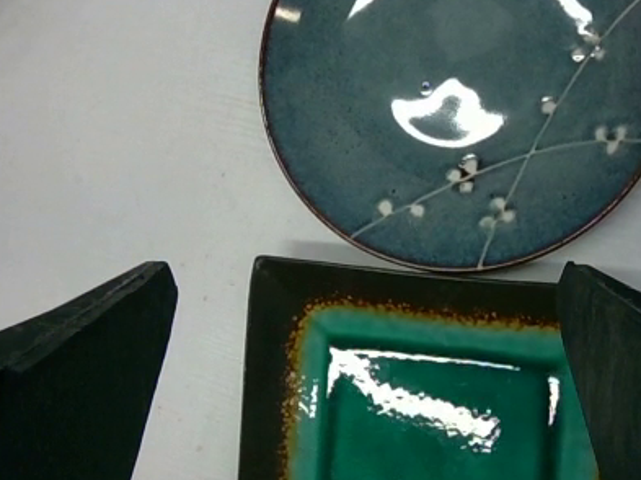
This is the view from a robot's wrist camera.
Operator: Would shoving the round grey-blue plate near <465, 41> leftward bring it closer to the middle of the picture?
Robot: yes
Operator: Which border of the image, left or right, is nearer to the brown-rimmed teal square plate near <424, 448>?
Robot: right
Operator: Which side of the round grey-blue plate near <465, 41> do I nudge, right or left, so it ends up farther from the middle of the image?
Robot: left
